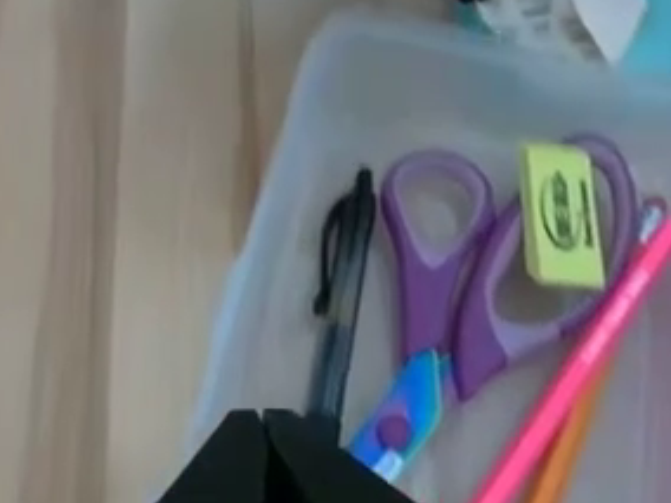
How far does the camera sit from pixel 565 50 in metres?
0.286

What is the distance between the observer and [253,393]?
21.7 centimetres

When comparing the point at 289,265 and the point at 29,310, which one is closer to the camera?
the point at 29,310

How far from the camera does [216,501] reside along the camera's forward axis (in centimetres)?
7.3

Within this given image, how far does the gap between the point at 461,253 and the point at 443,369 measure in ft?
0.127

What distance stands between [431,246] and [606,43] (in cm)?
10.4

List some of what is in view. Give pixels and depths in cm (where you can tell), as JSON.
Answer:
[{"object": "pink-red pencil", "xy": [580, 362], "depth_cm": 22.7}, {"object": "black pen", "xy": [341, 317], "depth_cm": 22.8}, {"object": "clear plastic case", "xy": [499, 305]}, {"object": "orange pencil", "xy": [554, 468], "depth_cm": 21.5}]

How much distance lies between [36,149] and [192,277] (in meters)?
0.071

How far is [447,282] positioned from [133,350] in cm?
9.5

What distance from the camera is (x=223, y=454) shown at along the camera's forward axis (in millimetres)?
86

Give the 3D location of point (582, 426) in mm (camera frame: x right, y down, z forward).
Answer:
(66, 49, 223)

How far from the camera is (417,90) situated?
28.1cm

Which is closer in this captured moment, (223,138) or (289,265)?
(289,265)

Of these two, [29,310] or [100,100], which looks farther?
[100,100]

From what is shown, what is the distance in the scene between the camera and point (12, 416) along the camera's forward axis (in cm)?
20.1

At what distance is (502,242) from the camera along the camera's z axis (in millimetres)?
242

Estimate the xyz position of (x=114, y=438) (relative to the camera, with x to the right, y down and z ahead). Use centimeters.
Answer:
(-6.2, 5.2, 20.4)

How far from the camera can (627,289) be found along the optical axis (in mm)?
237
